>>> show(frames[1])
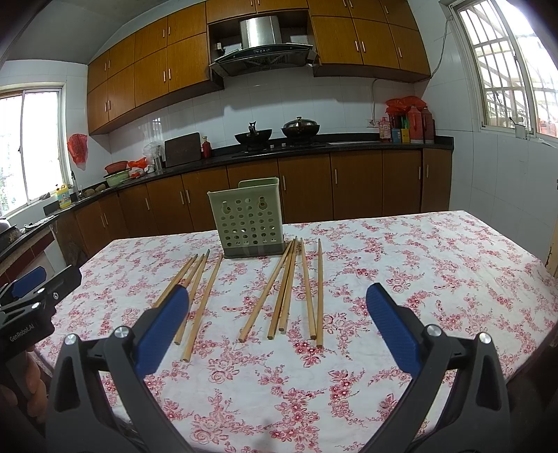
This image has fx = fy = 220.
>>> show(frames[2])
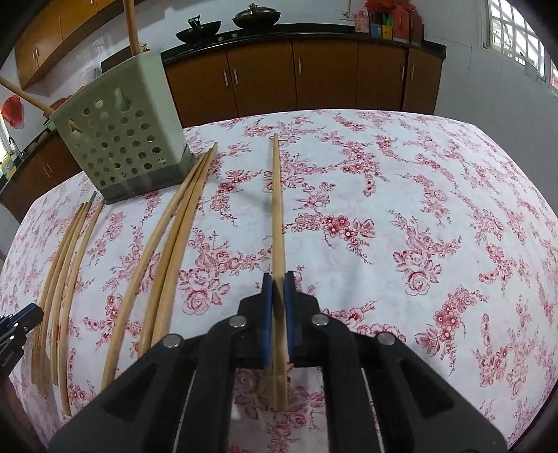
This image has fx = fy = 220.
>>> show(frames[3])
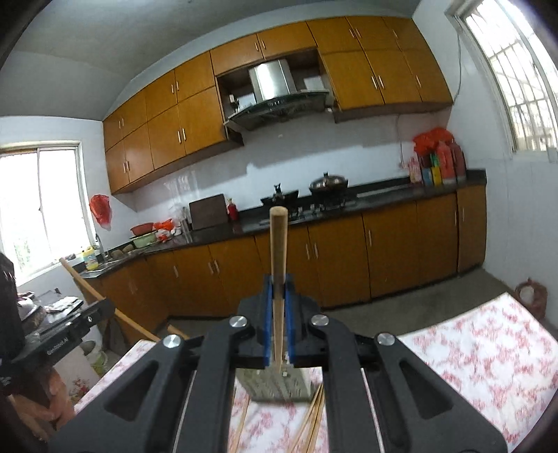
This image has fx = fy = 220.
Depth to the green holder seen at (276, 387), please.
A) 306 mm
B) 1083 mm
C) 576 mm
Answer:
A
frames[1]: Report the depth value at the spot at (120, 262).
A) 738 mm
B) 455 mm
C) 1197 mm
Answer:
B
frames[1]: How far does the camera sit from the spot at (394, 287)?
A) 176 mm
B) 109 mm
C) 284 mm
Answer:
C
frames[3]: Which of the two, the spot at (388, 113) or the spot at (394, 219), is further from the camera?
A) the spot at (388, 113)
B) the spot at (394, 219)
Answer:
A
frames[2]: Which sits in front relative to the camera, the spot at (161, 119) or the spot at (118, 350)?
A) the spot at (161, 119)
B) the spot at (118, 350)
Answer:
B
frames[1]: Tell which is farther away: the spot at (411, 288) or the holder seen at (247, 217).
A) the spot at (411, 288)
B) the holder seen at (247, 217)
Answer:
B
